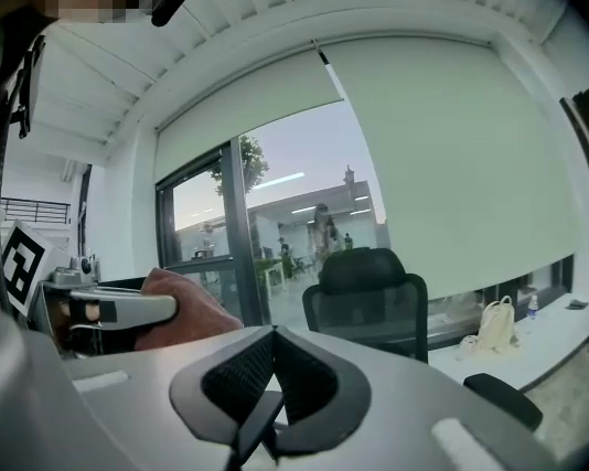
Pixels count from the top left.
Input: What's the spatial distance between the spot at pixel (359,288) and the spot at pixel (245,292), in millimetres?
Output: Looks like 699 mm.
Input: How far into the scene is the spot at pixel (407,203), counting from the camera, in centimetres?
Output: 73.9 cm from the camera.
